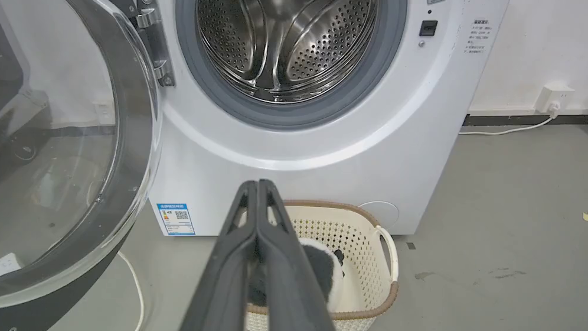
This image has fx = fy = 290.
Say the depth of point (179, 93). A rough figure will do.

482 mm

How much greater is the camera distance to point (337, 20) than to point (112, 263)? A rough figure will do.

97 mm

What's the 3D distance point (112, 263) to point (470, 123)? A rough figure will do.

1275 mm

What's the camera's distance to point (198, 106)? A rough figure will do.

499 mm

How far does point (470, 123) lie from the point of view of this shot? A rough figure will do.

1154 mm

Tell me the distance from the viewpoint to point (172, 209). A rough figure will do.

622 mm

